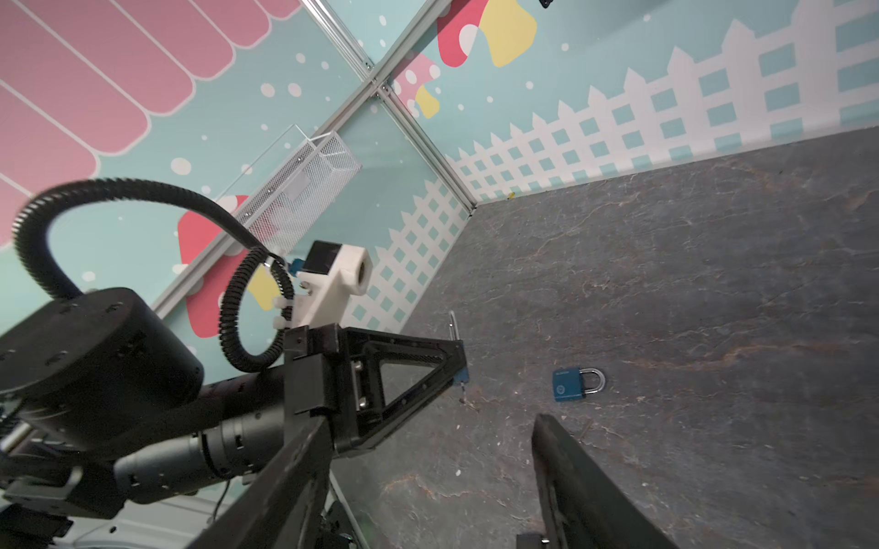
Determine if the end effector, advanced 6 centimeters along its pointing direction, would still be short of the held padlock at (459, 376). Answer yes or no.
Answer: Yes
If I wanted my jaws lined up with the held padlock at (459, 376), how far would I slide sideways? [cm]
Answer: right 2.0
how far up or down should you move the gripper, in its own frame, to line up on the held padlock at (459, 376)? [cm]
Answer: down 6.6
